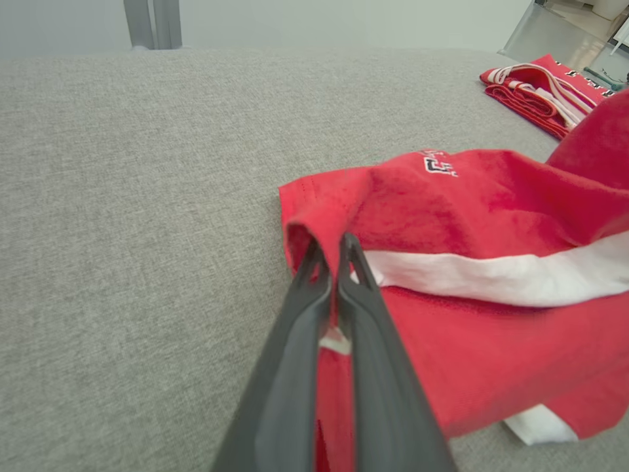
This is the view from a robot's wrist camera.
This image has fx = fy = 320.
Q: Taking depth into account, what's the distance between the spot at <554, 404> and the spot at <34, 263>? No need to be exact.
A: roughly 21 cm
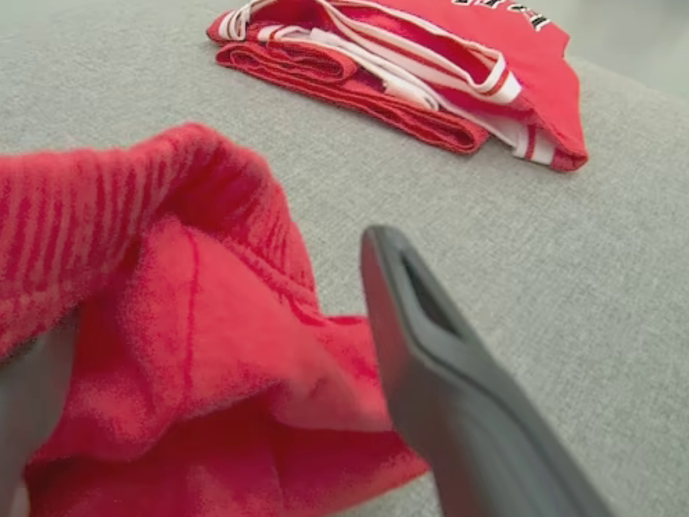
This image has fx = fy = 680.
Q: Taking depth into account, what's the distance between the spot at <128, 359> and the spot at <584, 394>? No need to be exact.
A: roughly 18 cm
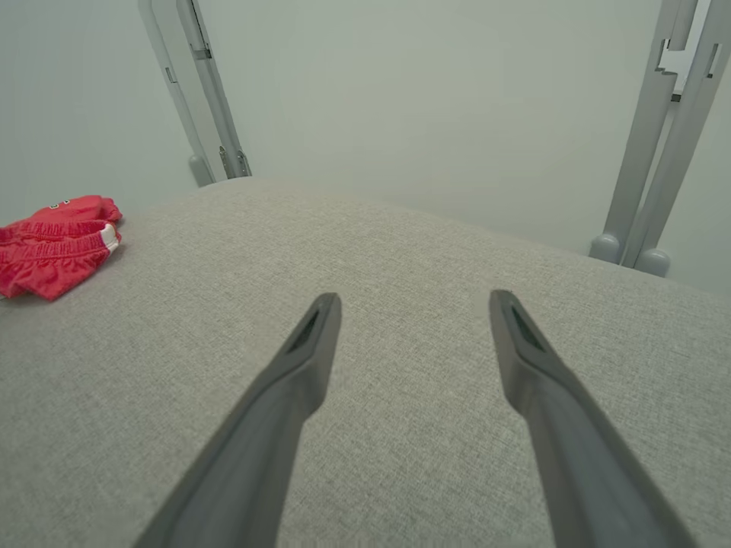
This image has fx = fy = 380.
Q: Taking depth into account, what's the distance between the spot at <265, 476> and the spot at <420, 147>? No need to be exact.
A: roughly 70 cm
